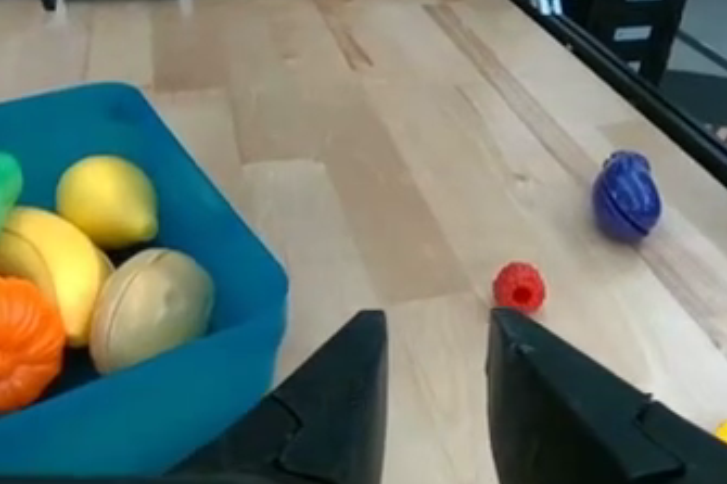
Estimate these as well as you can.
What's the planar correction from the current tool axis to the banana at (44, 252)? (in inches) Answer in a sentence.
It's 5.7 inches to the left and 2.1 inches down in the gripper's frame.

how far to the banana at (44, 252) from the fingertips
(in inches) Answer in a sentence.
Measured from the fingertips, the banana at (44, 252) is 8.8 inches away.

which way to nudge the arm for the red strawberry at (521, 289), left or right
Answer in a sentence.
In this image, the red strawberry at (521, 289) sits on the gripper's right.

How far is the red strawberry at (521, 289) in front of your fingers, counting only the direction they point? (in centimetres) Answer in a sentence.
To be level with the red strawberry at (521, 289), the gripper must still advance 18.5 centimetres.

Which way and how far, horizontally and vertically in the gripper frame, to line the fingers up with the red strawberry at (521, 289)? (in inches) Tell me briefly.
Go 2.1 inches to the right and 3.1 inches down.

